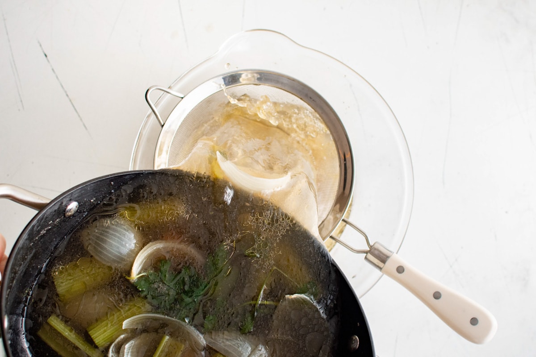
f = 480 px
i need the depth for the fine mesh screen seen at x=278, y=114
Use cm. A rough figure will do. Leave out the unit. Answer: 50
Estimate the true distance between the white onion piece seen at x=168, y=327 and the glass bowl seen at x=357, y=122. Use cm. A rough figure will do. Leave out the unit. Answer: 28
Depth estimate for the chopped celery seen at x=115, y=321, please. Use cm. A rough figure will do. Leave out the unit. Answer: 35
I want to know how far the mesh sieve seen at x=281, y=113 is from the camera. Use cm. A rough figure will do. Leave out the unit. Answer: 50
